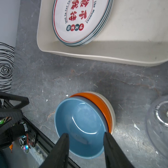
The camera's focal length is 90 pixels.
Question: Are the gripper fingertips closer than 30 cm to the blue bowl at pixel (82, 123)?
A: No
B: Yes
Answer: B

